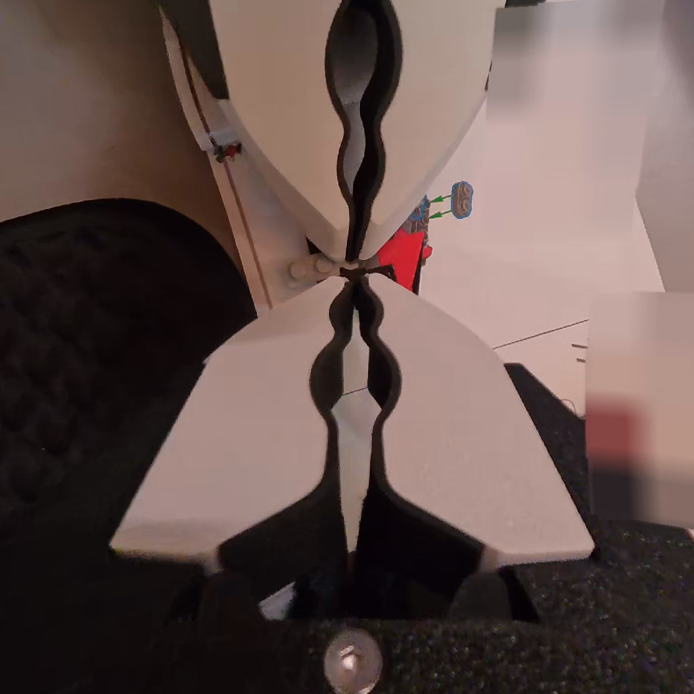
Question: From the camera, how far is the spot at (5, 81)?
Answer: Approx. 169 mm.

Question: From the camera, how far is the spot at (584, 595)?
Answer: Approx. 60 mm.

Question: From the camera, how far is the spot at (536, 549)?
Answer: Approx. 65 mm.

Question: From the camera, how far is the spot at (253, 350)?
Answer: Approx. 100 mm.

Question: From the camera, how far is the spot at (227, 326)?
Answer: Approx. 154 mm.

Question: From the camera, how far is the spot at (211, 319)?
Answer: Approx. 153 mm.

